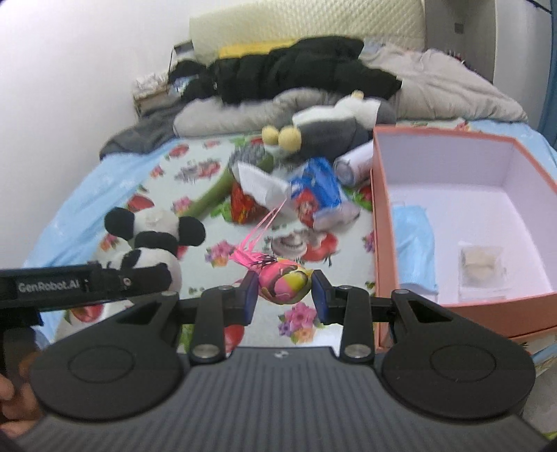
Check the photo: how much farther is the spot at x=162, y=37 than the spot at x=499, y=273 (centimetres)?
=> 131.8 centimetres.
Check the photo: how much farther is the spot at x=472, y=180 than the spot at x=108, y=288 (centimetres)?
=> 29.6 centimetres.
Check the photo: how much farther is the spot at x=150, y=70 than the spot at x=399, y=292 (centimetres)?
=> 154.0 centimetres.
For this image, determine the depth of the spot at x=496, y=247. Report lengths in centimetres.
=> 30.2 centimetres.
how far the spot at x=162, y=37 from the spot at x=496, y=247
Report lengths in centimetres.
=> 240.1 centimetres.
